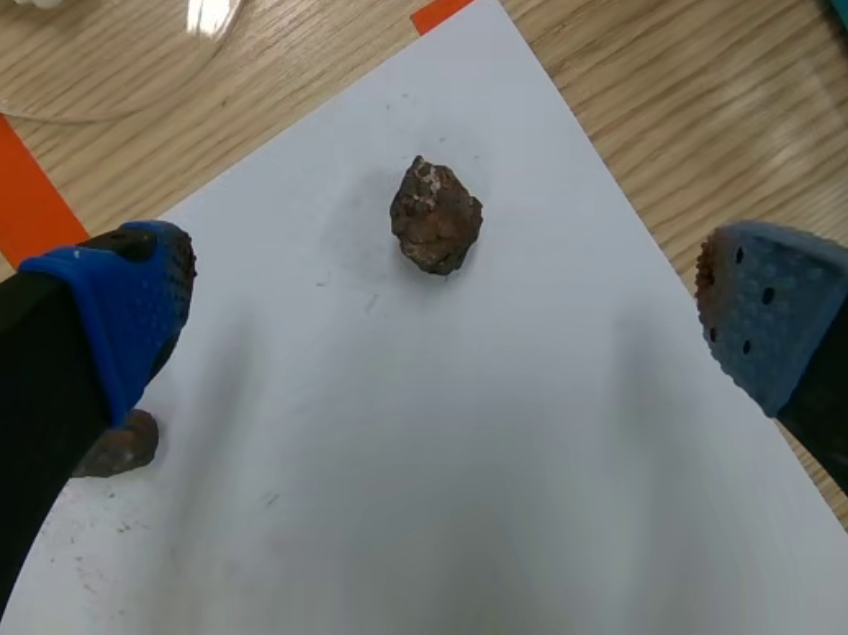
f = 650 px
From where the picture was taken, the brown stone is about 5.6 inches away.
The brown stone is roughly 0.9 inches across.
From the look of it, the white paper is 6.5 inches from the camera.
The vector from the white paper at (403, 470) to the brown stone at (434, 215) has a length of 2.7 inches.
